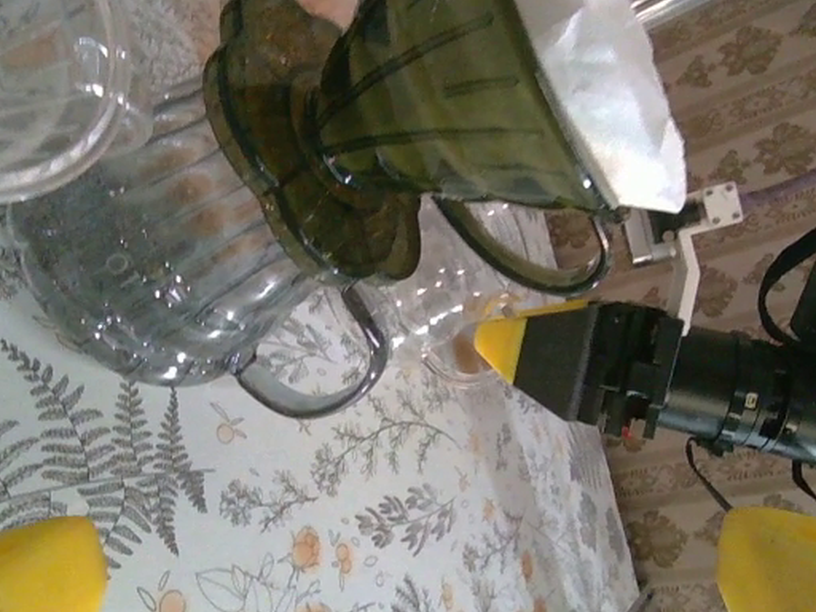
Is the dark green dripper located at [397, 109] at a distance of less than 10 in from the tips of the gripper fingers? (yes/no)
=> Yes
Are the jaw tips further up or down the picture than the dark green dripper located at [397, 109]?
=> Down
